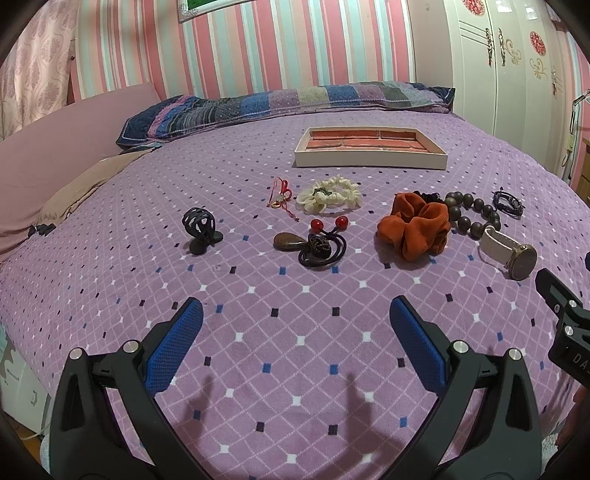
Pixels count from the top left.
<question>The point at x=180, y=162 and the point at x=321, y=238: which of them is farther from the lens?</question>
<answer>the point at x=180, y=162</answer>
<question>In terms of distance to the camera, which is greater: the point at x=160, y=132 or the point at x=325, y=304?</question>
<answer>the point at x=160, y=132</answer>
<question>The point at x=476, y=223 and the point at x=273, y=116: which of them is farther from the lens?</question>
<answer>the point at x=273, y=116</answer>
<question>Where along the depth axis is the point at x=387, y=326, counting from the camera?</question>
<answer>0.166 metres</answer>
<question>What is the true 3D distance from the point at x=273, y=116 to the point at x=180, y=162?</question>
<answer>0.643 metres</answer>
